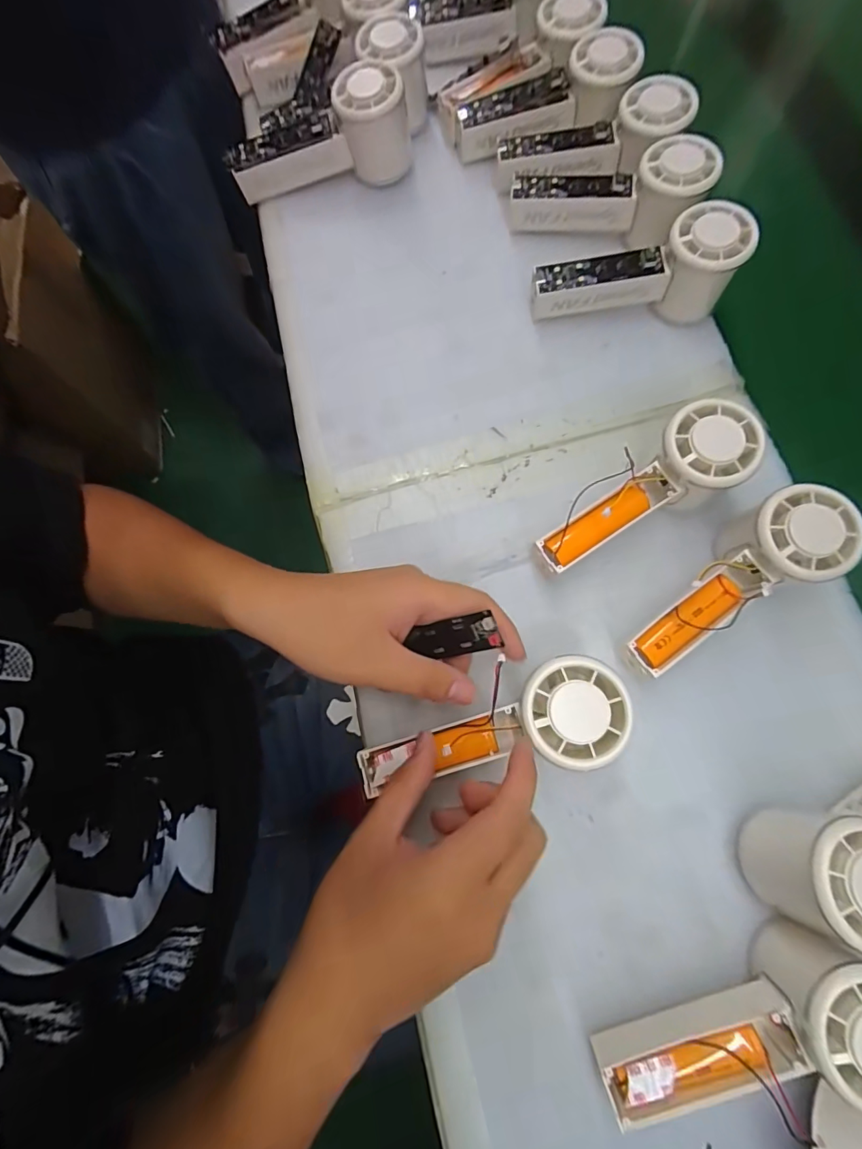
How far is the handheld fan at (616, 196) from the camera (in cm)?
38.0
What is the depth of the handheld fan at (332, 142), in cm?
39.4
